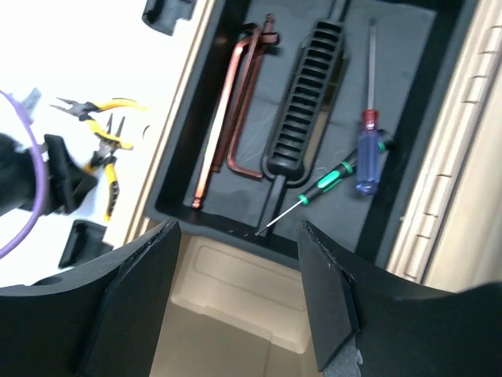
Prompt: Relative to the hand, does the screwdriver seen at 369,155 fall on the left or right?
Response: Hmm, right.

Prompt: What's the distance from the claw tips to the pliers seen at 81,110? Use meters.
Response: It measures 0.415m.

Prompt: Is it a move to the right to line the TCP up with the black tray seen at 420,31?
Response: Yes

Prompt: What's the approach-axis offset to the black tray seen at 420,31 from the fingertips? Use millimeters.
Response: Something like 213mm.

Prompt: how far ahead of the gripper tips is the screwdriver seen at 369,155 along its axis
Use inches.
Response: 4.2in in the pointing direction.

